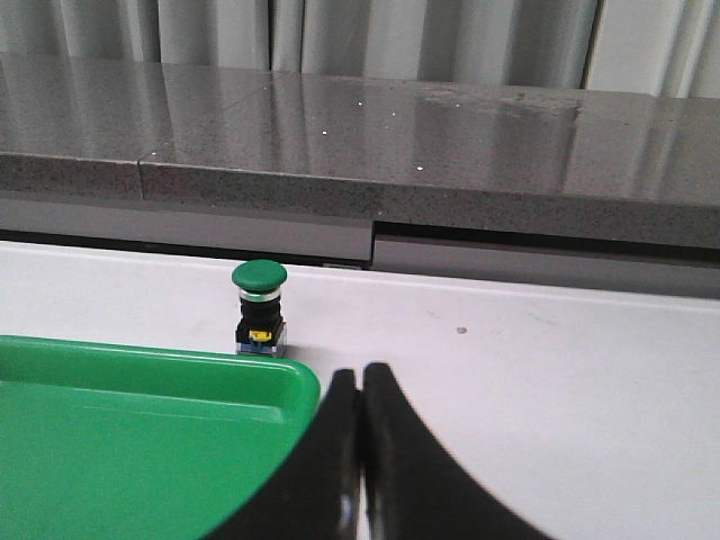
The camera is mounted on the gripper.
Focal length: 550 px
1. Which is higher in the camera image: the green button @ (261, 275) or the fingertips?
The green button @ (261, 275) is higher in the camera image.
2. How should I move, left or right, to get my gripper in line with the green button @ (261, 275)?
From what I can see, left.
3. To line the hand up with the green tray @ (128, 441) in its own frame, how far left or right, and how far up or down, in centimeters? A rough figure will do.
To line the gripper up with the green tray @ (128, 441) in its own frame, it should move 14 cm left and 15 cm down.
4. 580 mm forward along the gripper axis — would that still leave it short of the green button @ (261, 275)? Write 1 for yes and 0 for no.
0
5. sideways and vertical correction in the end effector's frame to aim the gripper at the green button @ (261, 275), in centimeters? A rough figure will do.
It's 7 cm left and 7 cm down in the gripper's frame.
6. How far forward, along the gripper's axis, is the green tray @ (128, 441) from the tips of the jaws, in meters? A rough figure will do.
Something like 0.18 m.
